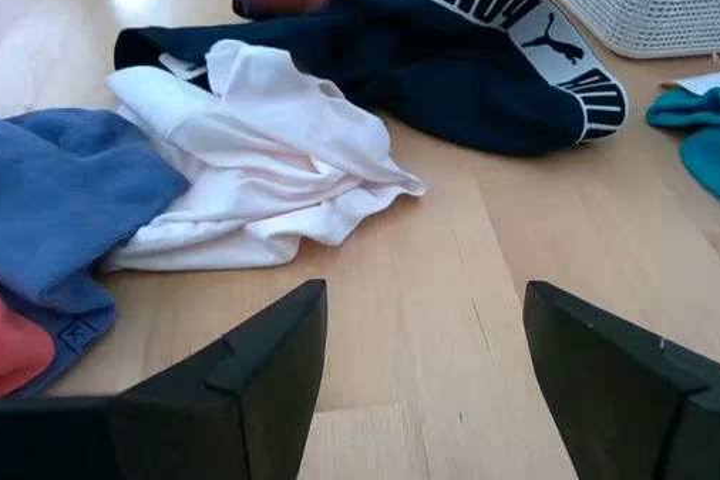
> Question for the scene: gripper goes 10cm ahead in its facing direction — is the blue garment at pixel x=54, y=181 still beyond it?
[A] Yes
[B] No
B
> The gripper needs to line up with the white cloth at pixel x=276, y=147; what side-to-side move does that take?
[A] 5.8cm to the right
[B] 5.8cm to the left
B
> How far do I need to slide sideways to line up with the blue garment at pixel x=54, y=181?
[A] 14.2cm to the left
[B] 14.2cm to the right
A
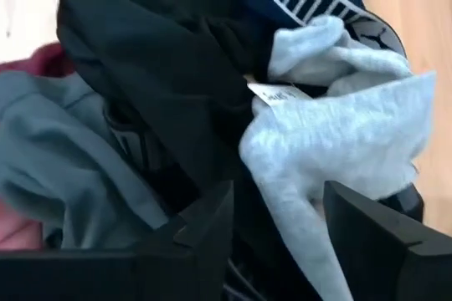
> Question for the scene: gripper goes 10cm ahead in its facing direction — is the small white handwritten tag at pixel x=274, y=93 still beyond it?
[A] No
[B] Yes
A
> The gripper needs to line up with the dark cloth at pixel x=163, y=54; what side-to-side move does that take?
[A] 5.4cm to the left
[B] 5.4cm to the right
A
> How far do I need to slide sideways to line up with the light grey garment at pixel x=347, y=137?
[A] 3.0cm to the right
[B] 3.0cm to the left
A
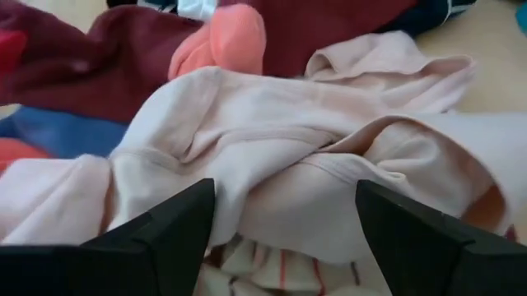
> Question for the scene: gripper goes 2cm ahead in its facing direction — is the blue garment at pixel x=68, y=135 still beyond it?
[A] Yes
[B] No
A
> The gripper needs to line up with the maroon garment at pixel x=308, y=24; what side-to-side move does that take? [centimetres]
1.9cm to the right.
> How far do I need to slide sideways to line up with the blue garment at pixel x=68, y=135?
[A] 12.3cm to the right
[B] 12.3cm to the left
B
